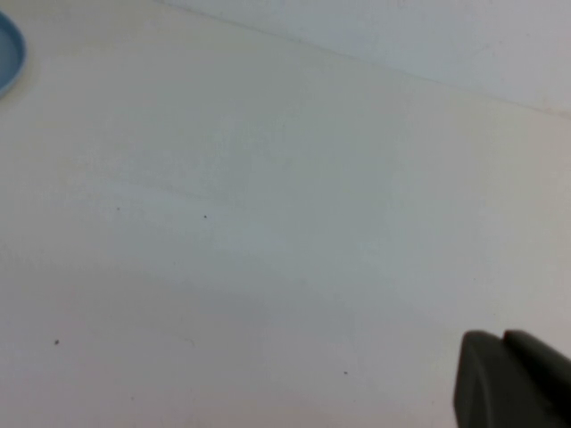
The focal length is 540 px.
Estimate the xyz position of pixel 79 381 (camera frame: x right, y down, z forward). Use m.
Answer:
(-0.091, 0.070, 0.244)

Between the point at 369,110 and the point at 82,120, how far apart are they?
0.846 feet

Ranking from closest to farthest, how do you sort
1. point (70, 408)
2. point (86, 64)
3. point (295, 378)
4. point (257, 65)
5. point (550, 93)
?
point (70, 408) < point (295, 378) < point (86, 64) < point (257, 65) < point (550, 93)

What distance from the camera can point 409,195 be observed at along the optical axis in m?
0.427

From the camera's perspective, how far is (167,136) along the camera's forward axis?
38.9 centimetres

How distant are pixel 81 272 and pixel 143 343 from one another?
0.176ft

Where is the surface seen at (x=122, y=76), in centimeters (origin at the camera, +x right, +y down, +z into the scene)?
(-12.6, -11.7, 42.5)

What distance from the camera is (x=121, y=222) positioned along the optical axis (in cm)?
31.9

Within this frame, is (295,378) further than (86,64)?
No

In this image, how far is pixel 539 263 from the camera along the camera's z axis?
413 millimetres

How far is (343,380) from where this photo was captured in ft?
0.940

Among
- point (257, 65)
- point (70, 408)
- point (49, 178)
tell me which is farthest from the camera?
point (257, 65)

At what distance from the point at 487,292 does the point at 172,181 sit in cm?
22.5

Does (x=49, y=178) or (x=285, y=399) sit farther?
(x=49, y=178)

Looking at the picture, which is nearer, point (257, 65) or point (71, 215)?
point (71, 215)

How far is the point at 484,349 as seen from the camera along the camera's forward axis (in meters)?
0.104

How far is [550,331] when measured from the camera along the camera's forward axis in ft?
1.183

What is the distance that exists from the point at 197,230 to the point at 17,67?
0.186 meters

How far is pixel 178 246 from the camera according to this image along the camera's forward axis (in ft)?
1.045

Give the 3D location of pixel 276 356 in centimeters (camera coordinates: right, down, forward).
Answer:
(-0.4, 6.9, 28.5)

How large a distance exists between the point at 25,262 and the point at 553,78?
560 millimetres

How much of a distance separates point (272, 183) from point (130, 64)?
6.36 inches

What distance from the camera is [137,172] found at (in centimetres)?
35.3
